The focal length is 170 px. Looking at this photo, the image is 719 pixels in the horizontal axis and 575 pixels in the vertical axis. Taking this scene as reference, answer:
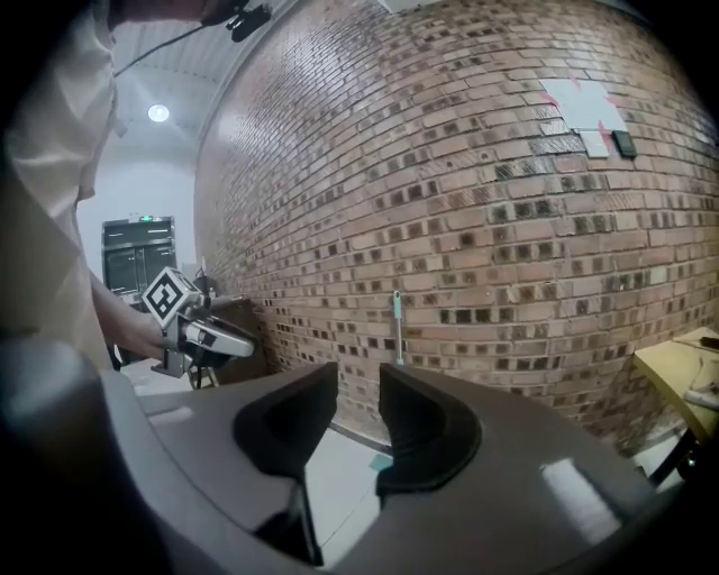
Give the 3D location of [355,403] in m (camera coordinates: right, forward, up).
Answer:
(-0.029, 0.848, -0.699)

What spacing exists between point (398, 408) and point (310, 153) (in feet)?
3.326

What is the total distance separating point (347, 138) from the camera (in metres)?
0.605

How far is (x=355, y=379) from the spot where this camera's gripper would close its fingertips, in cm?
83.8

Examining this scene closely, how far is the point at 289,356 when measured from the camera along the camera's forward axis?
1153mm

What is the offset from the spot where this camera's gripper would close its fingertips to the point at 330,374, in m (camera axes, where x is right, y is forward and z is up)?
(-0.011, -0.013, -0.003)

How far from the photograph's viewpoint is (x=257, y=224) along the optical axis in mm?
1109

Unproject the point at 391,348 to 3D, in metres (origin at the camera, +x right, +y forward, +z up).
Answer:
(0.127, 0.663, -0.276)

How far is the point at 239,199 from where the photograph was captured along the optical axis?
49.69 inches

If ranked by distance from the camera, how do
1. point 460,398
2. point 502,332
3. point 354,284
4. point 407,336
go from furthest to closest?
point 354,284, point 407,336, point 502,332, point 460,398

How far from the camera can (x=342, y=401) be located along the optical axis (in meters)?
0.913

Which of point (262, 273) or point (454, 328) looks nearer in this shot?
point (454, 328)

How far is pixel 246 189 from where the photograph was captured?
1.164m

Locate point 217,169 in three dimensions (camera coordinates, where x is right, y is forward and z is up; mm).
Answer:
(-1997, 1678, 1576)

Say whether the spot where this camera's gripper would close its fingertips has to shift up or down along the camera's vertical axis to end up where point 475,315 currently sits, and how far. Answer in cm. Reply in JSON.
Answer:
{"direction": "down", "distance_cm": 5.3}

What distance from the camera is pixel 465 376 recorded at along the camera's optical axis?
20.09 inches

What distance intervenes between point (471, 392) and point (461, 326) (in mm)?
545

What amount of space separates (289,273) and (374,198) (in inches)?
25.88

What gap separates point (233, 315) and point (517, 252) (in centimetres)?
164.3

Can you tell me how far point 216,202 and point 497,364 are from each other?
3035 millimetres

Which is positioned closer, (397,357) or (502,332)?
(502,332)

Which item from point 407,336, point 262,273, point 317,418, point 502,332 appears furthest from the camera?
point 262,273

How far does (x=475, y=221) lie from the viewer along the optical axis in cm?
43.2

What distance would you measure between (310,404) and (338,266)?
69.0 centimetres

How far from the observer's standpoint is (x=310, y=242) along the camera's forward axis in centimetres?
81.9

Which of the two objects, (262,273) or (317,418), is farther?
(262,273)

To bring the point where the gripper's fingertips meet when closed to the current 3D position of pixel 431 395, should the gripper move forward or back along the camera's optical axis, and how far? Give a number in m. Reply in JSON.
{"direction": "back", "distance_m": 0.048}
